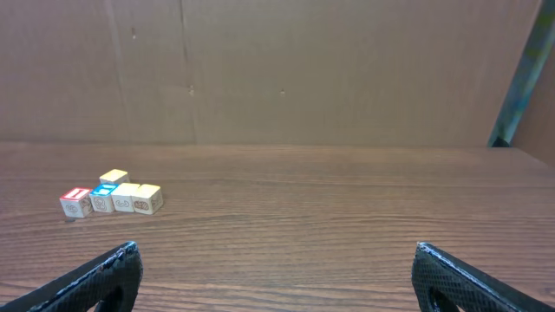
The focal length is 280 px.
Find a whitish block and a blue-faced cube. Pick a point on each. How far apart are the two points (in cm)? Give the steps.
Whitish block: at (122, 199), depth ~ 40.1 cm
Blue-faced cube: at (101, 194), depth ~ 39.8 cm
Gap in the image plane ~ 3.1 cm
Depth gap = 40.1 - 39.8 = 0.3 cm
Straight-line distance = sqrt(gap in the image plane**2 + depth gap**2) = sqrt(3.1**2 + 0.3**2) = 3.1 cm
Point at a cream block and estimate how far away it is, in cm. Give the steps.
Pixel: (147, 195)
Edges: (133, 199), (162, 199)
Apparent size = 162 - 133 = 29 px
Physical size ~ 3.9 cm
Distance = focal length * physical size / apparent size = 280 * 3.9 / 29 = 37.7 cm
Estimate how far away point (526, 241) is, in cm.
36.6
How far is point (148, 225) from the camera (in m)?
0.386
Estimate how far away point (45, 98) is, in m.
0.603
